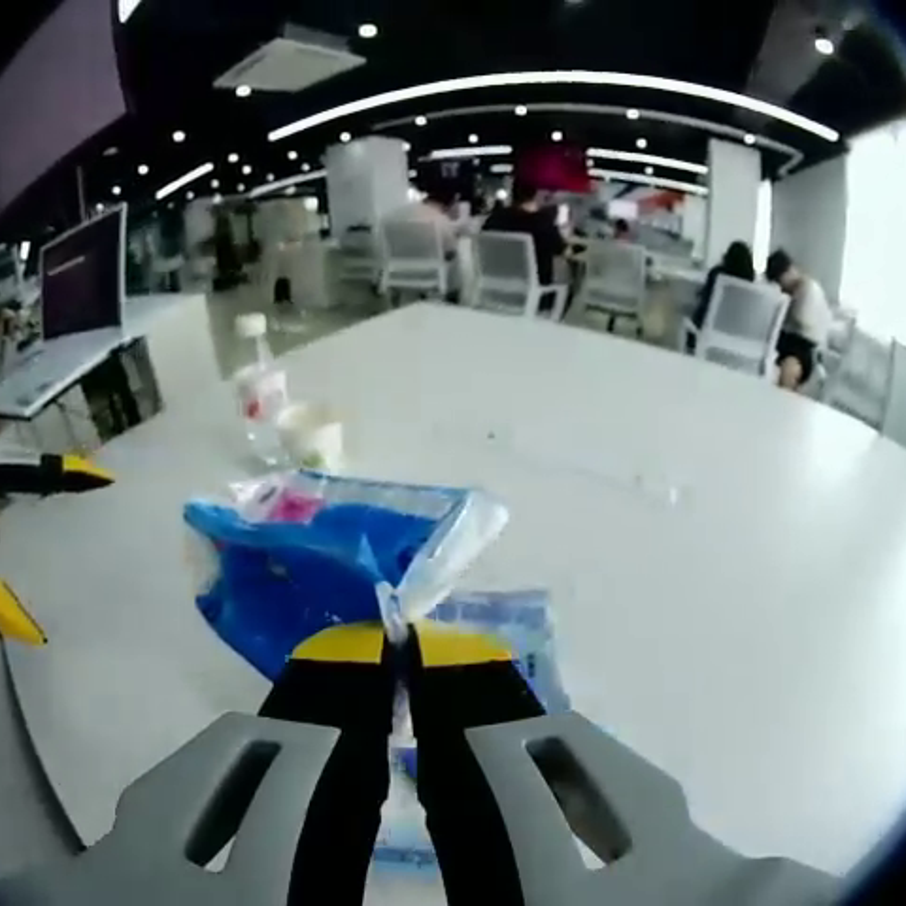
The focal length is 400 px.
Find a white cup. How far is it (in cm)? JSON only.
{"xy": [318, 453], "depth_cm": 38.9}
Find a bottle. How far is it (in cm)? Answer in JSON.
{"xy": [259, 382], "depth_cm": 41.2}
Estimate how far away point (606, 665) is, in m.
0.227
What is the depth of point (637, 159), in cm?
349.9
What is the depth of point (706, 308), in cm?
145.8
